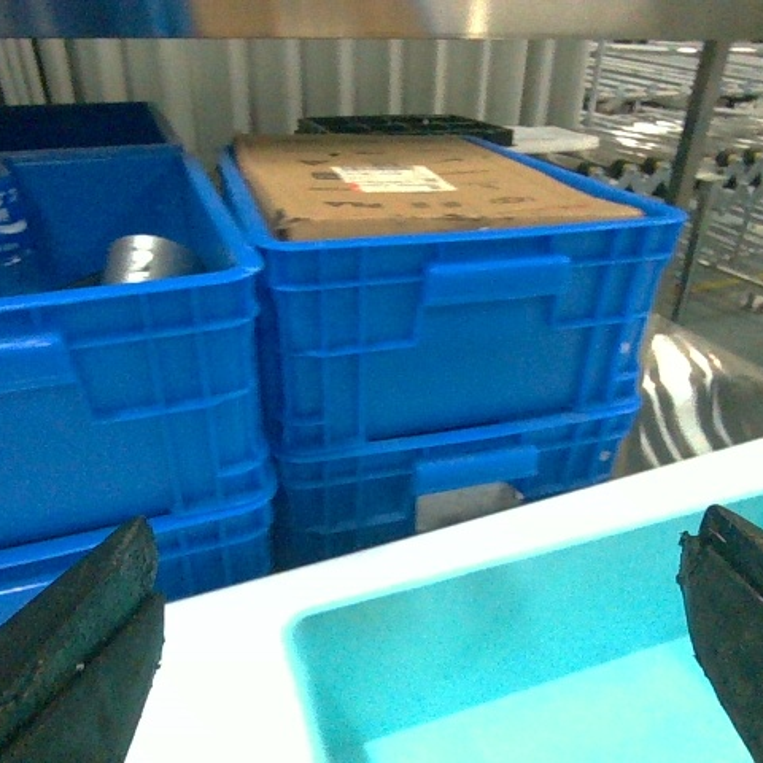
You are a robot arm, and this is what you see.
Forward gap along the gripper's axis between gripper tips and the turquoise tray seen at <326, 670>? Approx. 11.6 cm.
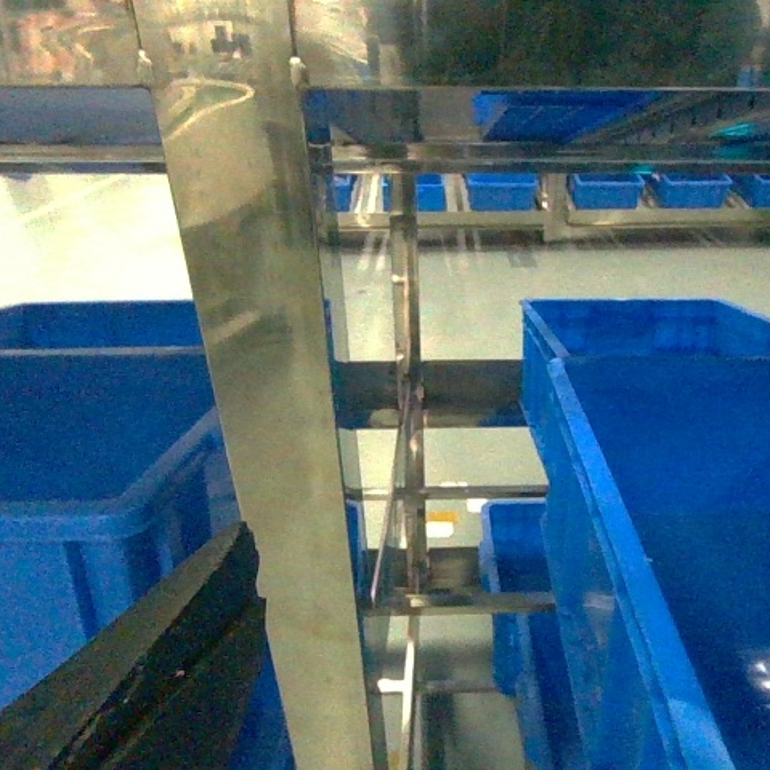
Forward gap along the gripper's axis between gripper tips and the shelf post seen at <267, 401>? Approx. 9.2 cm.
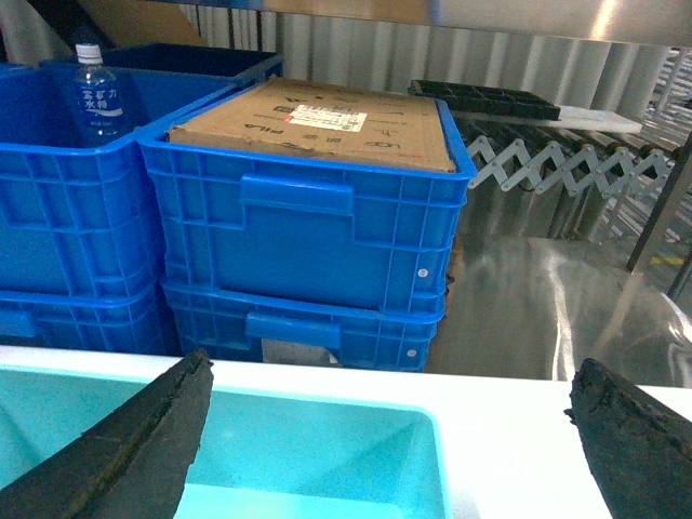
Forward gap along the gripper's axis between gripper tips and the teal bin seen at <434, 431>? Approx. 10.6 cm.
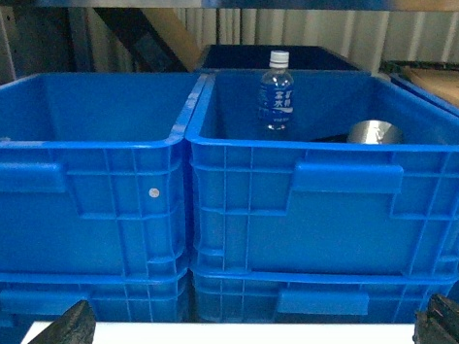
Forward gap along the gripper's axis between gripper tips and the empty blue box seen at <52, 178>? Approx. 26.2 cm.
